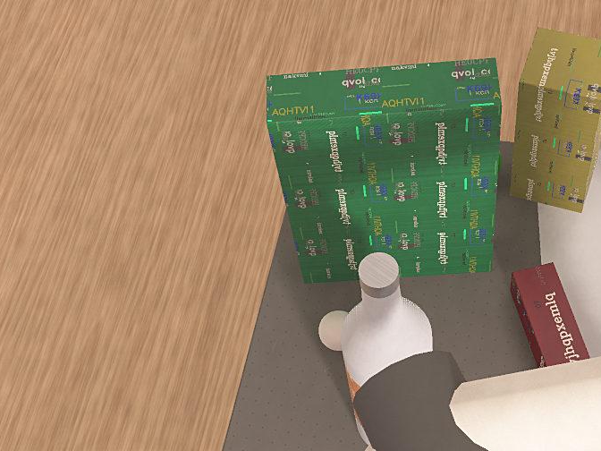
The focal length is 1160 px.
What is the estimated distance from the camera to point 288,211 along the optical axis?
107.9 cm

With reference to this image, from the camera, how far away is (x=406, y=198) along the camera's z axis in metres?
1.06

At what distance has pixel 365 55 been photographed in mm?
2239

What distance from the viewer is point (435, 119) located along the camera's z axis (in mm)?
957

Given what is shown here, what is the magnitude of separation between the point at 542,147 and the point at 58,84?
1.37m

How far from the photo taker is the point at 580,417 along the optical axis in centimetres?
66.7

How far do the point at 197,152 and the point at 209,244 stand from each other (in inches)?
7.97

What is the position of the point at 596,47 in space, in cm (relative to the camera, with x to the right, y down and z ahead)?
(27.3, -16.4, 106.9)

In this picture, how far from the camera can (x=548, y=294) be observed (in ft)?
3.67

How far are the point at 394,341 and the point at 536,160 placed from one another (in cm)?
32.7

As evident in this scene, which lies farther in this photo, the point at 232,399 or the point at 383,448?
the point at 232,399

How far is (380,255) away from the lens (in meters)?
0.87

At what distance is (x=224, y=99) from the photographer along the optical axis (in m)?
2.22

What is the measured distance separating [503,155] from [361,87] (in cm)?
33.8

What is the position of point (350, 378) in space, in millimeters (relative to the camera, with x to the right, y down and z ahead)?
(42, 130, 990)

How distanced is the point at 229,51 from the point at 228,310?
56.7cm

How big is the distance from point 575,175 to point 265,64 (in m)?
1.18

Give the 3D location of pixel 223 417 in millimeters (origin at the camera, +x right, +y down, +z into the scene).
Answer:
(-126, 313, 1894)

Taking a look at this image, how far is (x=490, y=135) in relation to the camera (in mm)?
977
